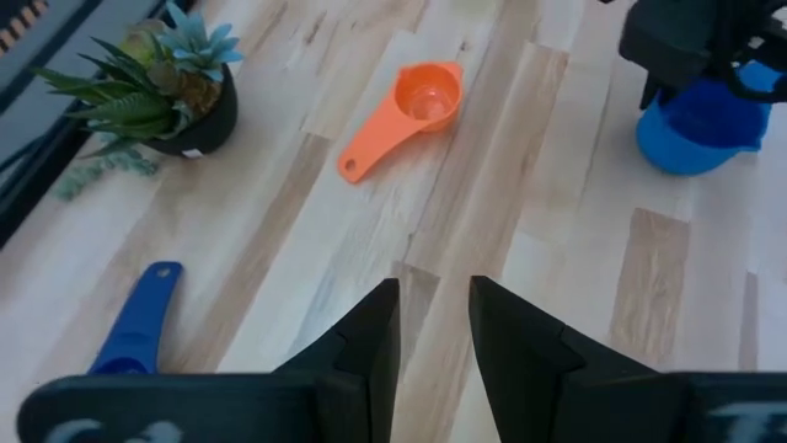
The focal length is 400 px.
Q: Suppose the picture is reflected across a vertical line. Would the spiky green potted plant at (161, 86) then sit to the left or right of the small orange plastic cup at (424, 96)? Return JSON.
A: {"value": "right"}
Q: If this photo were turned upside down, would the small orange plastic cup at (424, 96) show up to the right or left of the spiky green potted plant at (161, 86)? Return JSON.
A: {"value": "left"}
